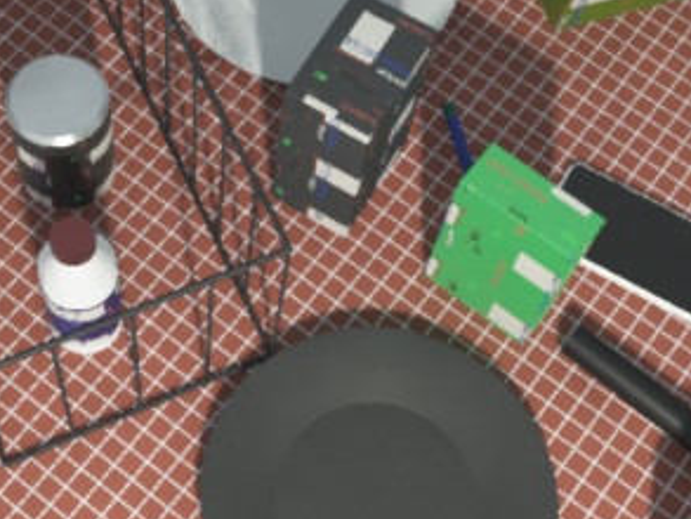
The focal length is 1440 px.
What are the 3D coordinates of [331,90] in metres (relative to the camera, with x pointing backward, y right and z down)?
(-0.947, -0.010, -0.111)

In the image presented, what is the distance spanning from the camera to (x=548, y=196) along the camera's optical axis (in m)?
0.936

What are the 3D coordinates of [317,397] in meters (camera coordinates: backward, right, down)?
(-1.021, -0.020, 0.098)

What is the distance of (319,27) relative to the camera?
1150 mm

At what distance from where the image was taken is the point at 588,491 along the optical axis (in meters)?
1.023

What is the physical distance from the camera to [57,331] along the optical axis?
100.0 centimetres

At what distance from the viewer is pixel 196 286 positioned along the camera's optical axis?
846mm

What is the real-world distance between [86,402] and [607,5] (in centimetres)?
51.8

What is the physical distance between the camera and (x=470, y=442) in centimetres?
102.1

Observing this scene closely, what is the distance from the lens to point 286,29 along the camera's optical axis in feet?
3.759

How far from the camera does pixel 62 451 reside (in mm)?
993

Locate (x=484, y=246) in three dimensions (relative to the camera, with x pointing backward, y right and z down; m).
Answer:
(-0.982, 0.093, -0.009)

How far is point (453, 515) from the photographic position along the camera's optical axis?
39.43 inches
